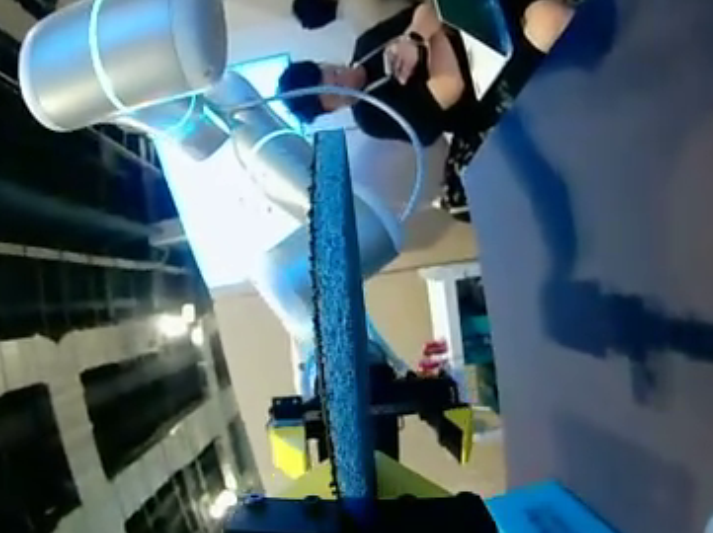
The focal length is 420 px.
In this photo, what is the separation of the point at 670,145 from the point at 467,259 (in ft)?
6.59

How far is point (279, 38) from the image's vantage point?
2196 millimetres

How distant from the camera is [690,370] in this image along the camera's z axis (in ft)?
0.94

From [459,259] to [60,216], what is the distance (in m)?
4.88

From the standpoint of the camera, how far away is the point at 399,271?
2.29 metres

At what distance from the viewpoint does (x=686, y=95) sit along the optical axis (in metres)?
0.24

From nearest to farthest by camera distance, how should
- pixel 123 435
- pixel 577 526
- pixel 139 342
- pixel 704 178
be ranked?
1. pixel 704 178
2. pixel 577 526
3. pixel 123 435
4. pixel 139 342

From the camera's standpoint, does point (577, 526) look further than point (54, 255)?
No

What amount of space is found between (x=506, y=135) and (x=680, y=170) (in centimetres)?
41.7

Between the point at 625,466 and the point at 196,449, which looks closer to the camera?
the point at 625,466

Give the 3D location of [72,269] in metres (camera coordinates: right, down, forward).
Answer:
(-3.599, -0.022, 4.413)

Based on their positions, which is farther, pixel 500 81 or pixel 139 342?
pixel 139 342

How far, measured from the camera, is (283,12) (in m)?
2.20

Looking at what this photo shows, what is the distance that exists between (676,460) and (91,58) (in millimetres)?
637

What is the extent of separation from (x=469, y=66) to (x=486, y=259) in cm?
64.5

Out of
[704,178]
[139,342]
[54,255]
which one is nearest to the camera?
[704,178]

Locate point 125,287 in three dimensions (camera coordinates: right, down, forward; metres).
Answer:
(-3.340, 0.254, 5.388)

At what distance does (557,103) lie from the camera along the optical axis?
47.1cm

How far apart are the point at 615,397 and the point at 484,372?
147.9 cm

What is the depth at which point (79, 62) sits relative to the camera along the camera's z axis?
24.7 centimetres

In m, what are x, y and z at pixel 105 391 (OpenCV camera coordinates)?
(-3.221, 1.545, 4.477)

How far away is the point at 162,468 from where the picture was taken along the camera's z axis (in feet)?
16.60

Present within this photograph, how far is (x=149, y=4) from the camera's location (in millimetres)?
245
